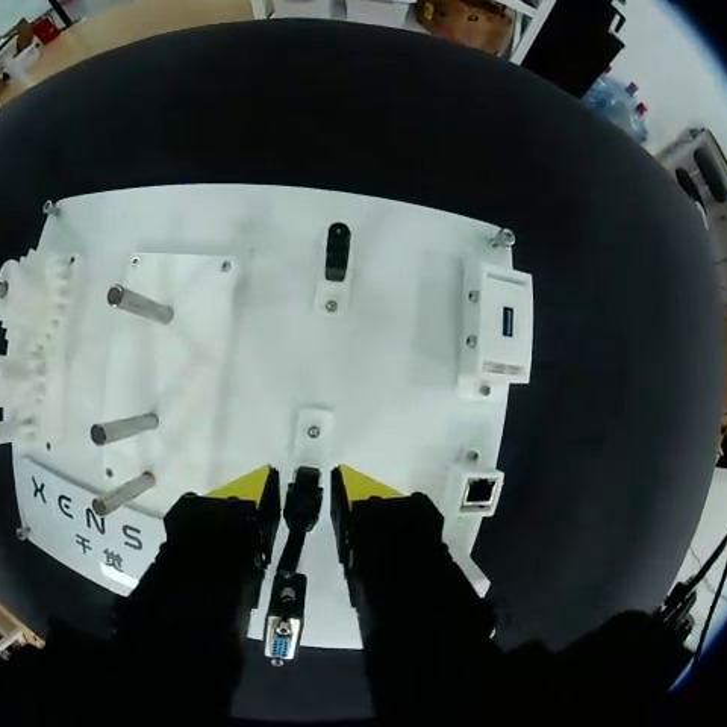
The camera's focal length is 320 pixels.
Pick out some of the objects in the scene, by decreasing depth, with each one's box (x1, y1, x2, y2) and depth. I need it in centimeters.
- white plastic board: [14, 185, 510, 648], 13.9 cm
- metal peg: [106, 285, 174, 324], 9.6 cm
- metal peg: [91, 413, 159, 445], 9.3 cm
- metal peg: [91, 473, 156, 516], 9.1 cm

